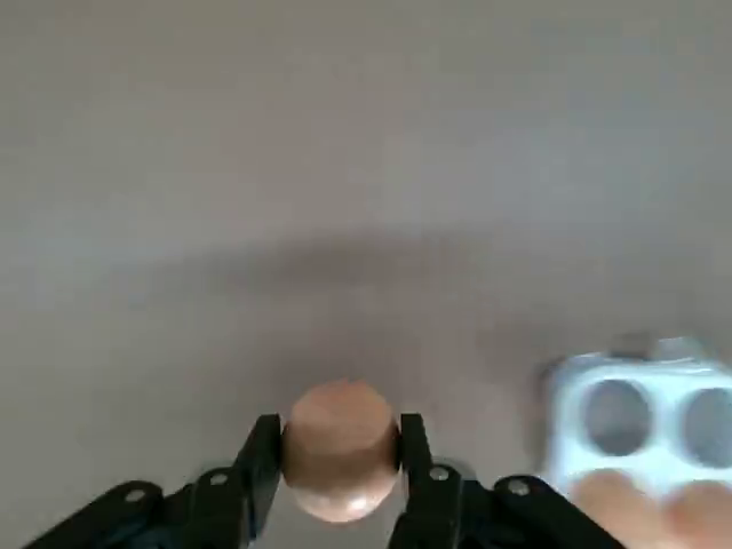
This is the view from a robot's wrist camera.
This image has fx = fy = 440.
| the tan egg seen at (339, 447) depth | 14.1cm. |
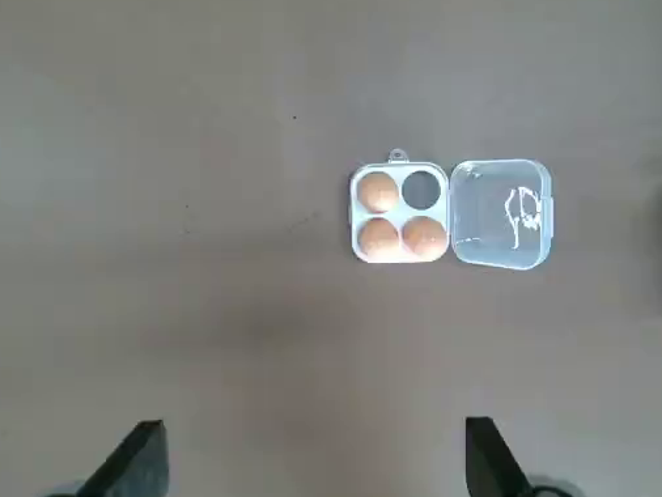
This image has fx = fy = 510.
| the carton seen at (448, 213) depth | 52.5cm. |
